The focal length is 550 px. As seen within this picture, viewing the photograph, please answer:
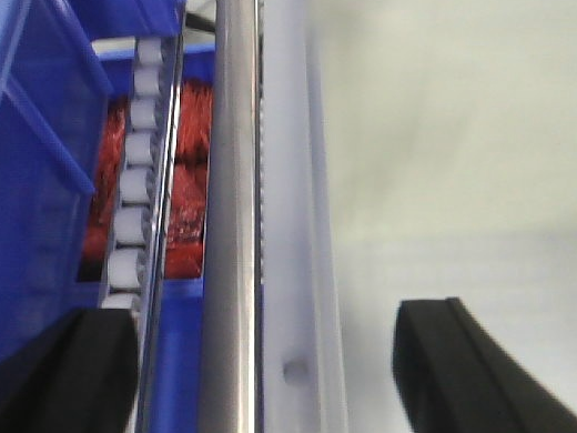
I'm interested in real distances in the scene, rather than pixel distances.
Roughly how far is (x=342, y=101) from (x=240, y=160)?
191mm

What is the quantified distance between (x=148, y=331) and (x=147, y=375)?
1.31 inches

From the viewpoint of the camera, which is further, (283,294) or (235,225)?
(235,225)

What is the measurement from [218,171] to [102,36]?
198 millimetres

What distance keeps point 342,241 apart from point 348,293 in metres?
0.04

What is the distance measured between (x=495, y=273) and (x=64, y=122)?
12.44 inches

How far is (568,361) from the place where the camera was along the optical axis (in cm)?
35.5

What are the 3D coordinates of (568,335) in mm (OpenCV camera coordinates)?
(176, 75, 361)

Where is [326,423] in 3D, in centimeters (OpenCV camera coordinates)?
(1.0, 5.7, 15.6)

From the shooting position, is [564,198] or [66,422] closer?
[66,422]

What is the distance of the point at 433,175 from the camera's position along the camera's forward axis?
306mm

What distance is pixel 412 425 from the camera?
11.1 cm

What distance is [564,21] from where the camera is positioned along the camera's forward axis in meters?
0.22

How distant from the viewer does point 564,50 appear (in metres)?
0.23

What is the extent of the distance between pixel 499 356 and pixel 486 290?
0.29m

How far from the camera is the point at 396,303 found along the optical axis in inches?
14.96

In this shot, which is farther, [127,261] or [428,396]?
[127,261]

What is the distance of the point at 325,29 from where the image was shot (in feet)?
0.69

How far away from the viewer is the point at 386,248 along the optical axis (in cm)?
38.9

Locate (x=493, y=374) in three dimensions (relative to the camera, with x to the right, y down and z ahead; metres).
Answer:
(0.033, 0.025, 0.091)

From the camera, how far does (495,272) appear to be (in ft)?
1.22

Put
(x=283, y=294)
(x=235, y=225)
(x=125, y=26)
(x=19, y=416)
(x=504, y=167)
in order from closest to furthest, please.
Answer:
1. (x=19, y=416)
2. (x=283, y=294)
3. (x=504, y=167)
4. (x=235, y=225)
5. (x=125, y=26)

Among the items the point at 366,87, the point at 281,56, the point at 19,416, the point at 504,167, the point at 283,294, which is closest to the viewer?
the point at 19,416
